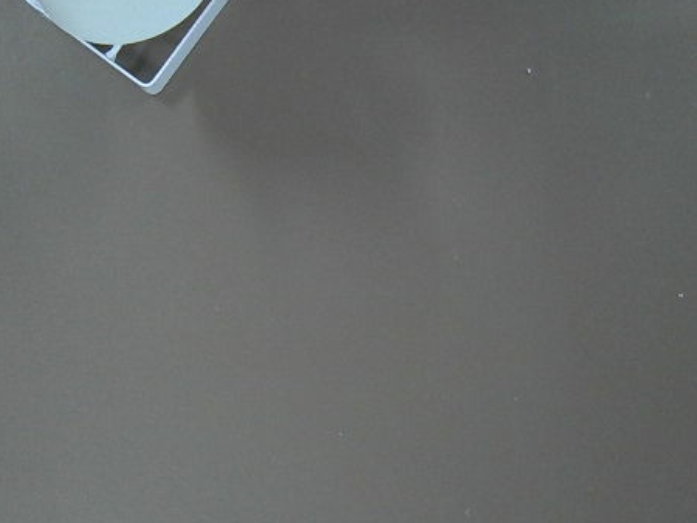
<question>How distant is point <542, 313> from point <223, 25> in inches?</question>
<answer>Roughly 8.4 inches.</answer>
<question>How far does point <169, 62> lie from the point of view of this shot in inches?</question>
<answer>13.8 inches.</answer>
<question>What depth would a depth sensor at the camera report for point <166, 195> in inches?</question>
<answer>14.0 inches from the camera.</answer>
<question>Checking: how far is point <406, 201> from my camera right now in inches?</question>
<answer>About 14.1 inches from the camera.</answer>
